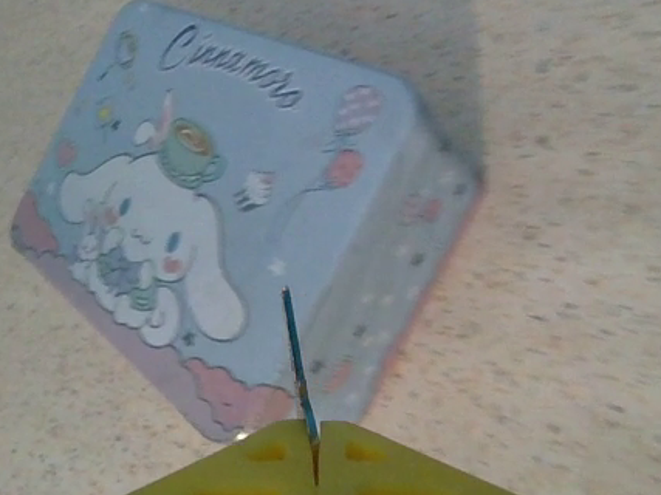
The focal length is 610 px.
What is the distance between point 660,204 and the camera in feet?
0.685

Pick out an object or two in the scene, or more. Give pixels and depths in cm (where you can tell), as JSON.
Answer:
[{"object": "key", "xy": [296, 362]}, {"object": "pastel tin", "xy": [229, 208], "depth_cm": 20.8}]

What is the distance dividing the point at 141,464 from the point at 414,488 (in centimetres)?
26.3

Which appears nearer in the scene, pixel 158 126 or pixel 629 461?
pixel 629 461

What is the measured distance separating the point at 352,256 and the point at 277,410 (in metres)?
0.053

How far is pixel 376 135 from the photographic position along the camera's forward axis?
184 mm

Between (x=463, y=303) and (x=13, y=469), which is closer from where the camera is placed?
(x=463, y=303)

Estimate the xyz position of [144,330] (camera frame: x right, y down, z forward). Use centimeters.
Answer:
(-6.7, 3.0, 21.6)

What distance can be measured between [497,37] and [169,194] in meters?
0.151

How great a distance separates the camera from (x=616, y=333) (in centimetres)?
20.7

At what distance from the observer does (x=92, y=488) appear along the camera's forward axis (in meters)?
0.315

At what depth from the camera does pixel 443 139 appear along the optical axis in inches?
7.92

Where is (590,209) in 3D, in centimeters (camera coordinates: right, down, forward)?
(9.3, -1.4, 22.0)

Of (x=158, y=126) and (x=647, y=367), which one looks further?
(x=158, y=126)

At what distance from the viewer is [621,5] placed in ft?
0.761

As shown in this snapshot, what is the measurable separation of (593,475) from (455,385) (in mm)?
53

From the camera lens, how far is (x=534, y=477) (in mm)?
209

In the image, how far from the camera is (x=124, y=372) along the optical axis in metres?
0.323
